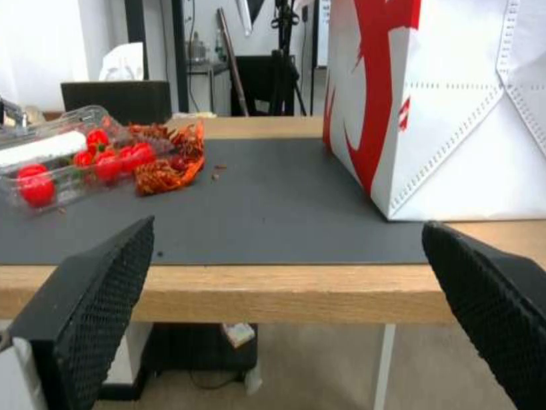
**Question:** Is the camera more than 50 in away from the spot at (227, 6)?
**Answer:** Yes.

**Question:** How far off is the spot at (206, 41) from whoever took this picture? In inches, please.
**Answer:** 107.1 in.

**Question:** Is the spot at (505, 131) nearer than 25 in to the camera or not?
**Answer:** Yes.

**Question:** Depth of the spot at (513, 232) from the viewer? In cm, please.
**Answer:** 30.2 cm.

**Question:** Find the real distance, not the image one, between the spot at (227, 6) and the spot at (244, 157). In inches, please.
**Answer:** 98.1 in.

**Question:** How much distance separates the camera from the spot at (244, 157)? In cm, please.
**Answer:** 51.3 cm.

